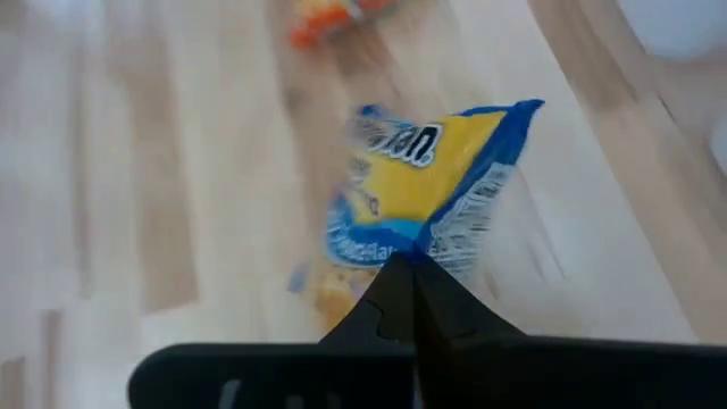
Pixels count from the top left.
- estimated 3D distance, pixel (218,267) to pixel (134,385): 223 mm
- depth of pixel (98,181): 290 mm
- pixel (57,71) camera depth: 335 mm
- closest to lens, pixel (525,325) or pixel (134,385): Pixel (134,385)
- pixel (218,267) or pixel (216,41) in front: Pixel (218,267)
